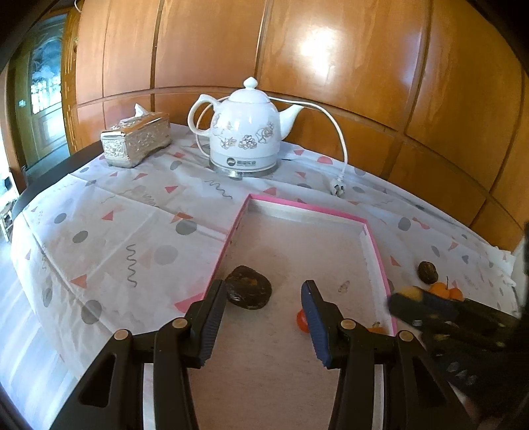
Can I get the width of the dark brown wrinkled fruit at [248, 288]? Report lengths in millimetres.
Answer: 44 millimeters
How far apart, point to point, are the small red tomato at [300, 323] and the white kettle at [247, 132]? Report lengths in millimetres.
Answer: 315 millimeters
